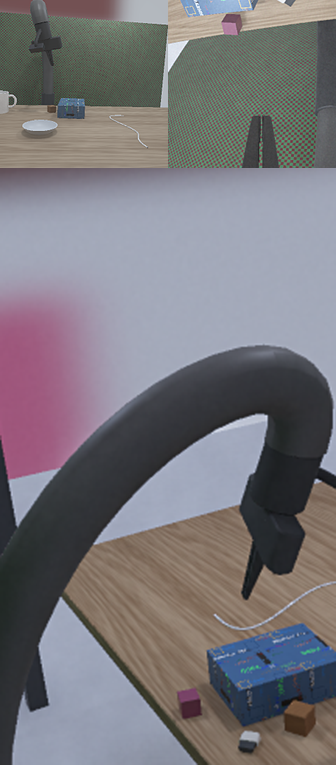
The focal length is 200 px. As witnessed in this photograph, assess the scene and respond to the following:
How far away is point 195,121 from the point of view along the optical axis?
2.467ft

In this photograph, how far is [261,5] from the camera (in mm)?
319

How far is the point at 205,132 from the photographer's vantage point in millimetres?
702

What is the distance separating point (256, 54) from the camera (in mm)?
874

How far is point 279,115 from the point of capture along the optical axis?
0.636 m

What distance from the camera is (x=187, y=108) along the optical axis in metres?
0.814

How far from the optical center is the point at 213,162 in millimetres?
611

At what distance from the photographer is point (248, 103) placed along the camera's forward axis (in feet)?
2.347

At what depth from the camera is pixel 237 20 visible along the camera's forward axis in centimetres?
33.7
